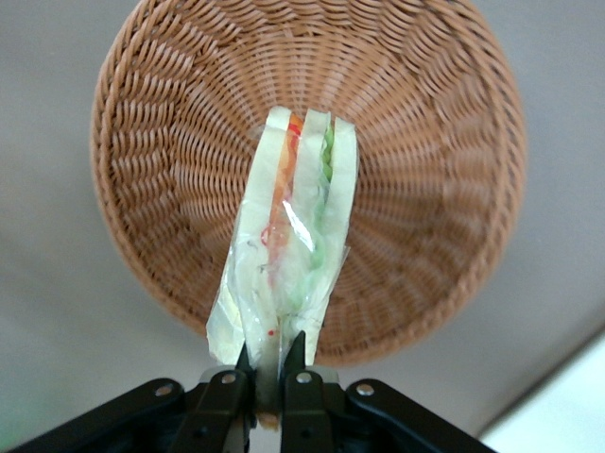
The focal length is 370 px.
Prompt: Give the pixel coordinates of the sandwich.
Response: <289, 236>

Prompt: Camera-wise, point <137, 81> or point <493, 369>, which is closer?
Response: point <137, 81>

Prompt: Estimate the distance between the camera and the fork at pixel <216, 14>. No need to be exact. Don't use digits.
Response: not in frame

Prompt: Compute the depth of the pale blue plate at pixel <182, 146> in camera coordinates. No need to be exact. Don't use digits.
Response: no pale blue plate in this image

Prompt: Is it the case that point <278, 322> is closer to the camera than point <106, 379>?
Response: yes

